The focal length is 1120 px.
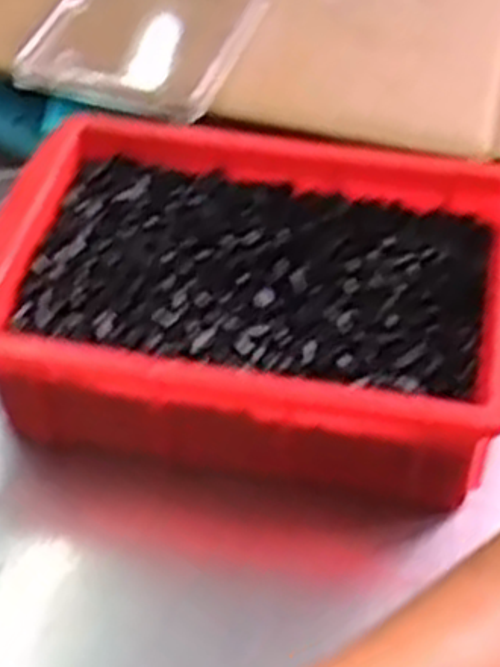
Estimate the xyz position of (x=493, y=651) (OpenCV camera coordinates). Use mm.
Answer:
(59, 76, 273)

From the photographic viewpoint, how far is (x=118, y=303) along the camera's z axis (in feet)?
1.430

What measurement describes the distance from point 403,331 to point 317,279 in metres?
0.045

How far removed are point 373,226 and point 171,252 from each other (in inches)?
3.28

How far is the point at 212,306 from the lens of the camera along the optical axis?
0.443 metres

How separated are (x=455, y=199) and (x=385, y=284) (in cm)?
5.1

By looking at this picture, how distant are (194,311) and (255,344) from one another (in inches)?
1.13

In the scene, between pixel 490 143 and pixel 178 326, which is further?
pixel 490 143

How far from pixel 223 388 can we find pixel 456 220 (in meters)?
0.139

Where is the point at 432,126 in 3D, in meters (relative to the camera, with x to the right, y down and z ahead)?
(0.079, -0.090, 0.485)

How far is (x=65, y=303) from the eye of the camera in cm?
43.3

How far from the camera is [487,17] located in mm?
534

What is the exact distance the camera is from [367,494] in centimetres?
42.5

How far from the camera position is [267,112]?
1.602 ft

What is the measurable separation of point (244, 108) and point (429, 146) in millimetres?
82

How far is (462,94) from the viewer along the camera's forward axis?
1.625 feet

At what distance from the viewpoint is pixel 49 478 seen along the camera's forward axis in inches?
17.60

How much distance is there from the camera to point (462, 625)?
10.98 inches

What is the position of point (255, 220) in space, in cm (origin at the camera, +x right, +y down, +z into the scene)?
(0.2, -4.6, 46.0)
